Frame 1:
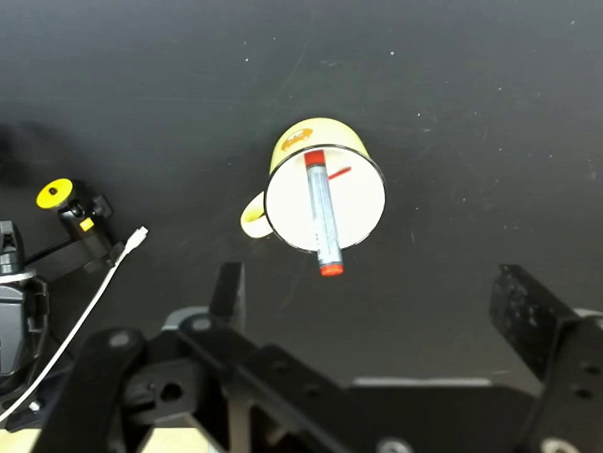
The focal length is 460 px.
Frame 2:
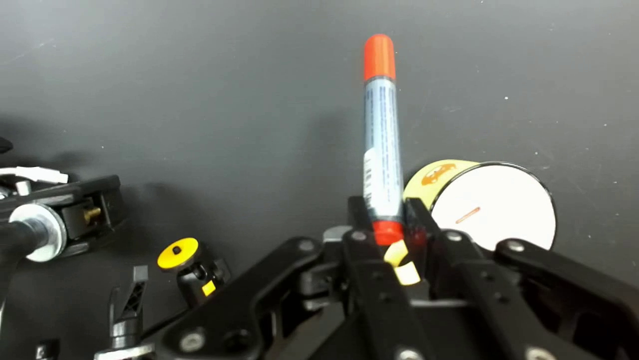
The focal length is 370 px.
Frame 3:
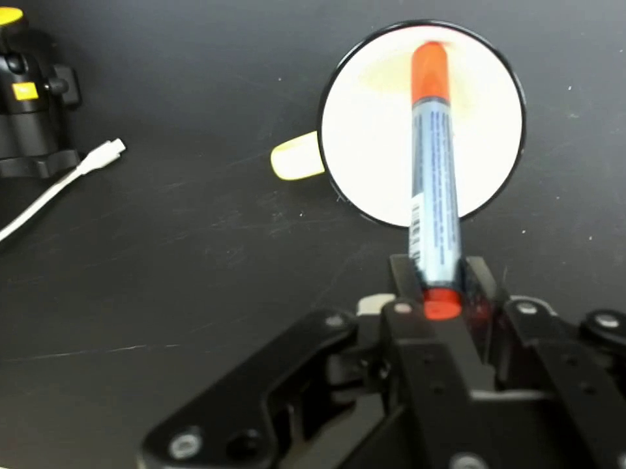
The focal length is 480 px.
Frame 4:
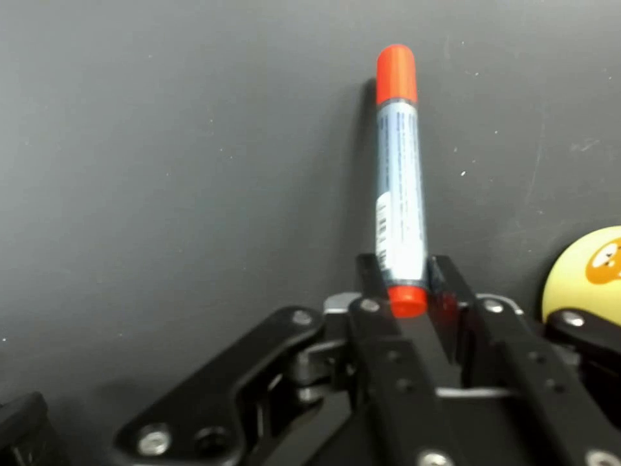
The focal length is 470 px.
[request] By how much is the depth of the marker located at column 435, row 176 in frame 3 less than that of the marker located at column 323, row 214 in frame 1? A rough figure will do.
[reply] 194 mm
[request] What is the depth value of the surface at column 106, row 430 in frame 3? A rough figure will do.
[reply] 423 mm
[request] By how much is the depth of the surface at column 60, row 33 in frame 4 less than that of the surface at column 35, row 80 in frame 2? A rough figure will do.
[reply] 78 mm
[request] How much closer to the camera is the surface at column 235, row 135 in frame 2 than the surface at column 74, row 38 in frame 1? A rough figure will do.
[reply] 50 mm
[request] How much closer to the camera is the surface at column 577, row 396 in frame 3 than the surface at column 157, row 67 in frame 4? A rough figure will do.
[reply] 149 mm
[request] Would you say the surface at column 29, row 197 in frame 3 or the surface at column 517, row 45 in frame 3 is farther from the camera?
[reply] the surface at column 29, row 197 in frame 3
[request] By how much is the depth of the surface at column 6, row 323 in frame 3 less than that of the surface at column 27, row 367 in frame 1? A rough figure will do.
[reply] 71 mm
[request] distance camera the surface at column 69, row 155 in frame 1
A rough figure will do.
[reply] 424 mm
